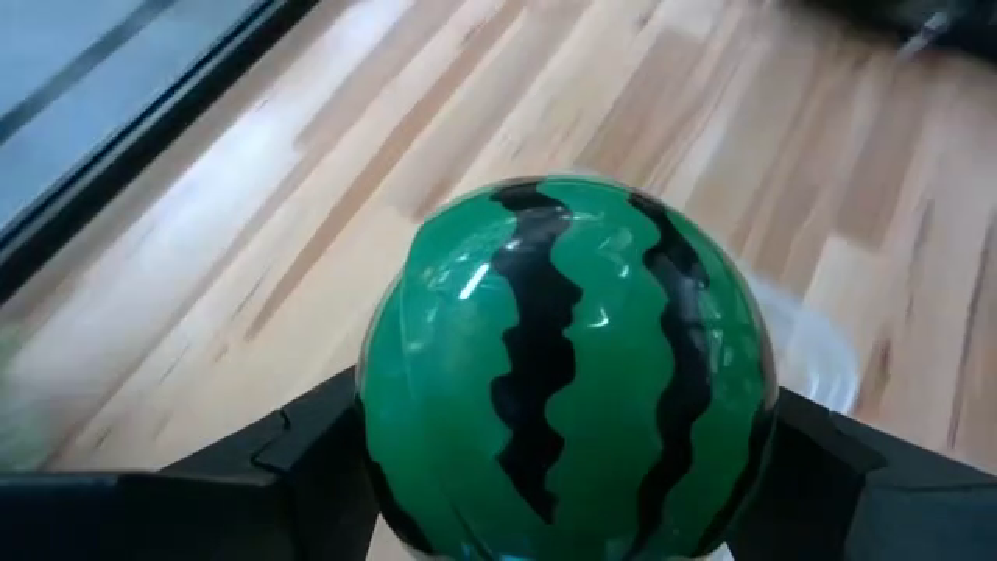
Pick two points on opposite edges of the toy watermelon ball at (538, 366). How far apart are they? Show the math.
Real size ~ 5.8 cm
Opposite edges: (359, 366), (771, 366)
Size in the image = 771 - 359 = 412 px
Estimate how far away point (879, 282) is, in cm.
31.0
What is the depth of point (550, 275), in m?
0.064
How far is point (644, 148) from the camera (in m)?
0.346
